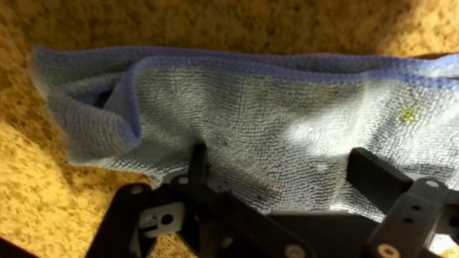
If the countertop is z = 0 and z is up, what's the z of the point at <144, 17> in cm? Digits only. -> 0.0
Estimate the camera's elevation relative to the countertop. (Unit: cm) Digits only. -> 14.3
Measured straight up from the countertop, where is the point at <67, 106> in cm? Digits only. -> 2.4
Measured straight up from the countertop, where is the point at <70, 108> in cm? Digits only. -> 2.5
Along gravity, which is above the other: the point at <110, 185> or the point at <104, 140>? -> point at <104, 140>
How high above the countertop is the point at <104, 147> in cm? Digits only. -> 2.7
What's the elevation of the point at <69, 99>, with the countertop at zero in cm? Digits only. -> 2.1
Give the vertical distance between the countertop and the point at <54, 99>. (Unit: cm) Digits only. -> 2.2
